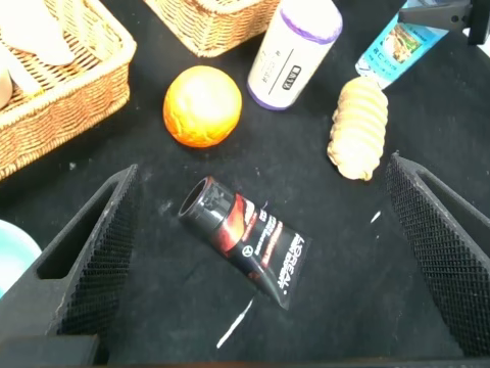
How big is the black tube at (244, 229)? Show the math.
True size ≈ 12.9 cm
Edge pixels: (194, 187), (298, 274)
Size in pixels = √((298 - 194)² + (274 - 187)²) = 136 px
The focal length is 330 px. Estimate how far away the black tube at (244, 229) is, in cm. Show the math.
Distance = focal length · true size / size in pixels = 330 · 12.9 / 136 = 31.3 cm
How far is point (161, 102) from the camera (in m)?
0.348
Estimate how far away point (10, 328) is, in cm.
6.3
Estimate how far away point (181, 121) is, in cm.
29.4
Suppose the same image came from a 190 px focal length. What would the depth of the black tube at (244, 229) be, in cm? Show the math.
Distance = focal length · true size / size in pixels = 190 · 12.9 / 136 = 18.0 cm
